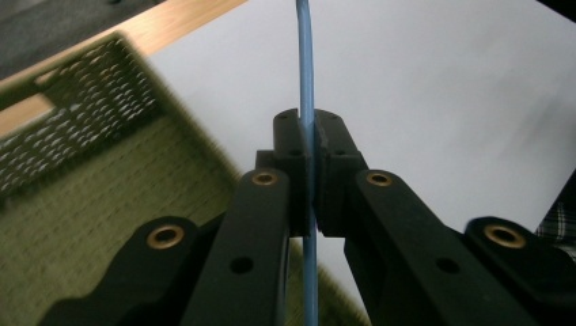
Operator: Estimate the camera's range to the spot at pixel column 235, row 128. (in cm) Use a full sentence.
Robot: The z-distance from the camera to the spot at pixel column 235, row 128 is 35.9 centimeters.
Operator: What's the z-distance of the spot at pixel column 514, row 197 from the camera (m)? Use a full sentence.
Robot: From where the picture was taken, the spot at pixel column 514, row 197 is about 0.356 meters away.
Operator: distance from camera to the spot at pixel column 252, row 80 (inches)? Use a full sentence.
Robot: In camera coordinates, the spot at pixel column 252, row 80 has a depth of 15.4 inches.
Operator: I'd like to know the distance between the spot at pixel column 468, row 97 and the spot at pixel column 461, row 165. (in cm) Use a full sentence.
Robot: A string stretched from the spot at pixel column 468, row 97 to the spot at pixel column 461, row 165 would measure 11.4 centimeters.
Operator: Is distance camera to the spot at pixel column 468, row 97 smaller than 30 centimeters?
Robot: no
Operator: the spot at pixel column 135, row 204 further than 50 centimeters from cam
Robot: no
